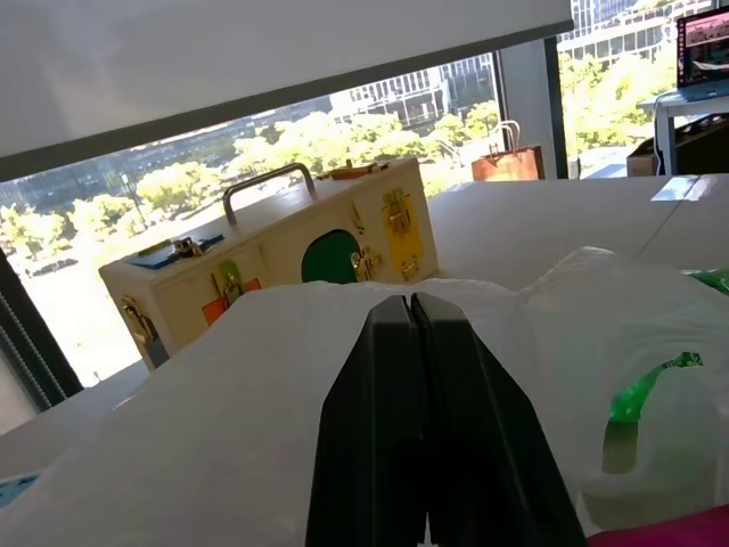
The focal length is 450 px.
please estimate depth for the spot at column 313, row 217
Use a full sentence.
By my estimate, the spot at column 313, row 217 is 40.7 cm from the camera.
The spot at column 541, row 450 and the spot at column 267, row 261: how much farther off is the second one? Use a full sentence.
The distance from the camera to the spot at column 267, row 261 minus the distance to the spot at column 541, row 450 comes out to 31.2 cm.
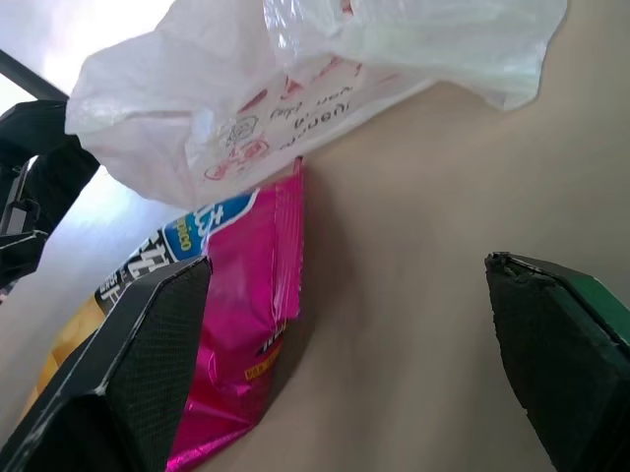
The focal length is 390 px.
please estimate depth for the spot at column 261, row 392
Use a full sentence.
By my estimate, the spot at column 261, row 392 is 13.5 cm from the camera.
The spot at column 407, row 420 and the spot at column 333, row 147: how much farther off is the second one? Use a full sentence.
The distance from the camera to the spot at column 333, row 147 minus the distance to the spot at column 407, row 420 comes out to 10.7 cm.
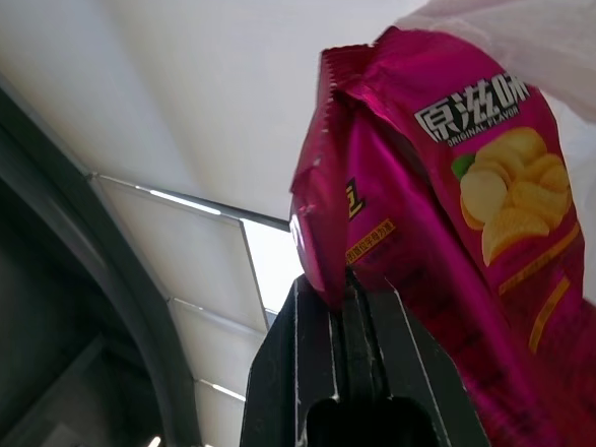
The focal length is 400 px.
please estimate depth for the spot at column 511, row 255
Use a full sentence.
By my estimate, the spot at column 511, row 255 is 11.9 cm from the camera.
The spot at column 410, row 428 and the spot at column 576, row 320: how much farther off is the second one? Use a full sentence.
The distance from the camera to the spot at column 576, row 320 minus the distance to the spot at column 410, row 428 comes out to 6.7 cm.
